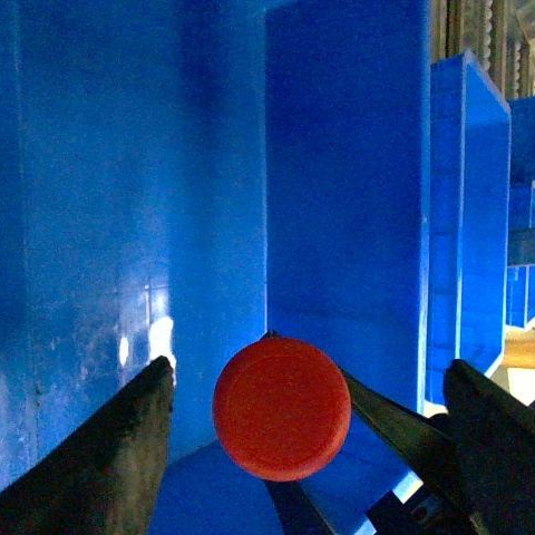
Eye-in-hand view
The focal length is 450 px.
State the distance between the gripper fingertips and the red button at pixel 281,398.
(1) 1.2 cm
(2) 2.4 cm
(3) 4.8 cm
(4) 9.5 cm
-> 2
